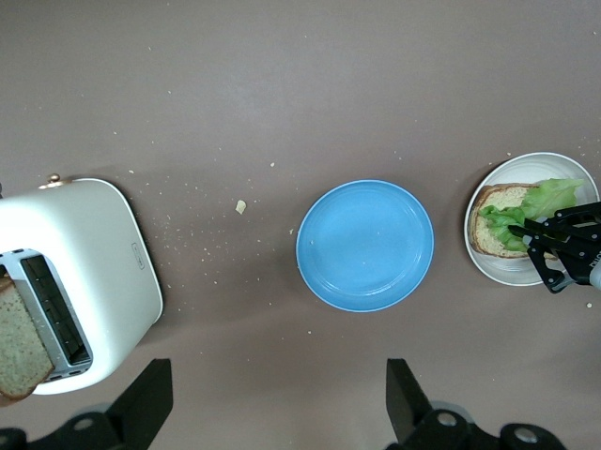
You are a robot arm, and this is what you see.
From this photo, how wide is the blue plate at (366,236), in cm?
That'd be about 19.8cm.
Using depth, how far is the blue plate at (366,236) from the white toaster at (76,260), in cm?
It's about 36.5cm.
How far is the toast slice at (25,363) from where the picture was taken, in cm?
Estimated at 36.4cm.
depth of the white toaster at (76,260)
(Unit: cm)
Its depth is about 37.2cm.
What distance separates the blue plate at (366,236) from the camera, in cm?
Somewhere near 53.4cm.
